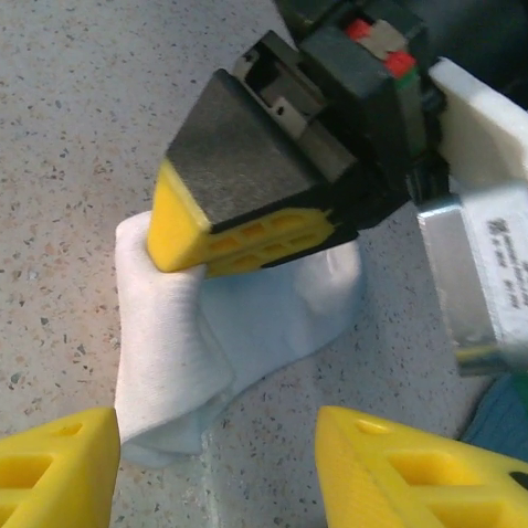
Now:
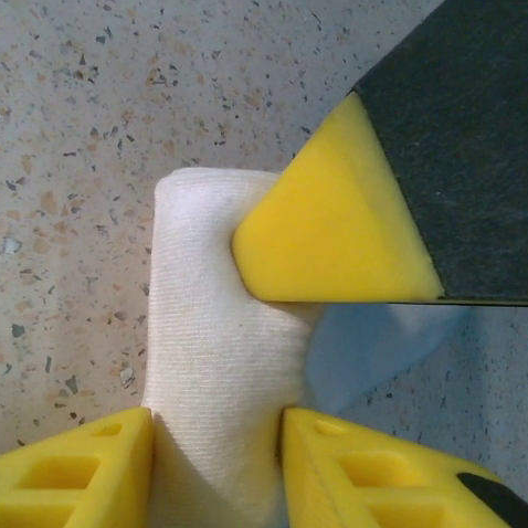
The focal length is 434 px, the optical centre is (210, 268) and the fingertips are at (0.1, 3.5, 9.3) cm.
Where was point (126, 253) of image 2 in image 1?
[100, 271]
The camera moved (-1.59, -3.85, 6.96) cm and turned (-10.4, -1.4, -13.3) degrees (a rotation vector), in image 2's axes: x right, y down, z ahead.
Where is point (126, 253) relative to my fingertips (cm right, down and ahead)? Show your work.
In image 1: (100, 271)
Lens distortion: small
Corrected for the turn = (100, 271) rotated by (10.4, 1.4, 13.3) degrees = (121, 168)
Disparity in y = 168 - 253 = -85 px
Pixels from centre = 168 - 268 = -100 px
Depth = (focal length * move down - pixels from centre * move ahead) / disparity = (434 * (-3.85) - (-100) * 6.96) / (-85) = (-1670.9 - (-696)) / (-85) = -974.9 / (-85) = 11.5 cm
Right of the camera = (x - centre x) * depth / focal length = (126 - 210) * 11.5 / 434 = -2.2 cm
Down from the camera = (y - centre y) * depth / focal length = (253 - 268) * 11.5 / 434 = -0.4 cm
From the fingertips = (right, down, depth) - fingertips = (-2.2, -0.4, 11.5) - (0.1, 3.5, 9.3) = (-2.3, -3.9, 2.2) cm
Between the fingers? no
